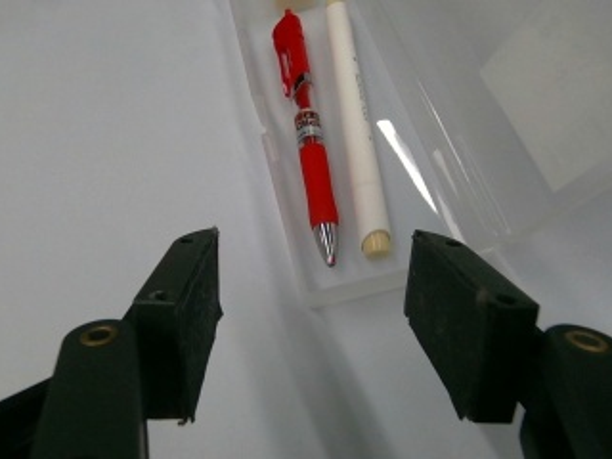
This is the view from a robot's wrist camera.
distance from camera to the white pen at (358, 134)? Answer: 18.3 centimetres
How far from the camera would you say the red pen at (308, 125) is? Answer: 18.4 centimetres
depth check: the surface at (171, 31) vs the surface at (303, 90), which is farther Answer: The surface at (171, 31)
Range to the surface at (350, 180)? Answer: 17.8 centimetres
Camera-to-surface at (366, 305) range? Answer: 16.0 centimetres
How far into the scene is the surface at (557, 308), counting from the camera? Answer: 15.5 centimetres
